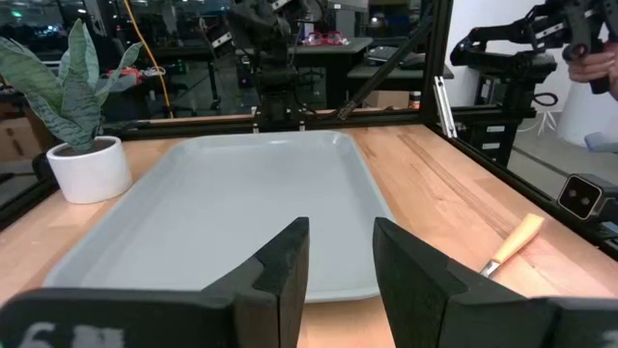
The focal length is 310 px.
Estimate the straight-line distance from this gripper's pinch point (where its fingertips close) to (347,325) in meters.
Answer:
0.191

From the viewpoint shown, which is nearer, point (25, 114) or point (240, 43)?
point (240, 43)

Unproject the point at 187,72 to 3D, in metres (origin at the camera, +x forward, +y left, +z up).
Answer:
(3.260, 1.298, 1.094)

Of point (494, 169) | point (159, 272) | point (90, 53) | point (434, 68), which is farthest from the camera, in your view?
point (434, 68)

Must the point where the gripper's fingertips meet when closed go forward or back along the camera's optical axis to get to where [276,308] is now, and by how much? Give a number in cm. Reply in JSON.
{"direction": "back", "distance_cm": 5.5}

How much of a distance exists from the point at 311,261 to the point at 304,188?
0.169 meters

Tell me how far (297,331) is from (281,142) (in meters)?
0.590

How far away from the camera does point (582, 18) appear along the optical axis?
46.0cm

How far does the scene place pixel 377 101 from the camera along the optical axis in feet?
3.606

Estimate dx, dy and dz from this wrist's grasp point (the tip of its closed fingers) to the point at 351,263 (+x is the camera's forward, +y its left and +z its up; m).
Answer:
(0.222, -0.033, -0.072)

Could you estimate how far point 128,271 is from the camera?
327 mm

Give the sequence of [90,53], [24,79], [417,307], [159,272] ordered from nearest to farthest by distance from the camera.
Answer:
[417,307]
[159,272]
[24,79]
[90,53]

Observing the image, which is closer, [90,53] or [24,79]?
[24,79]

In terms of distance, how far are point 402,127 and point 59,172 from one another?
0.679m

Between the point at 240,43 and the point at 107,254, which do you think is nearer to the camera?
the point at 107,254

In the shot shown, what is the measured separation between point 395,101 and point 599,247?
841mm

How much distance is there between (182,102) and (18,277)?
3.284 metres

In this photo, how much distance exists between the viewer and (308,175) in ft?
1.735

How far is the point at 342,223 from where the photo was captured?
15.75 inches

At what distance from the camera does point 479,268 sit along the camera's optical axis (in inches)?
12.75

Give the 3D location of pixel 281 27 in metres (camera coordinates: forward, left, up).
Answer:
(0.528, 0.051, 0.254)

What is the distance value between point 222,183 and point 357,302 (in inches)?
12.13

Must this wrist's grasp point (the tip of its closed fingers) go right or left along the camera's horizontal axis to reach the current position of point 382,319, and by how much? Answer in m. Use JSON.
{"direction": "right", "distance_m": 0.052}

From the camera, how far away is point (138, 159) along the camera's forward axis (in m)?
0.621

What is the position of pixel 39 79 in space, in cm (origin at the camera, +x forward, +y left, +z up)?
(38.8, 34.2, 12.3)

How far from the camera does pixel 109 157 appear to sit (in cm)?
45.8

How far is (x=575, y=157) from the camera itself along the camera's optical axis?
266.0cm
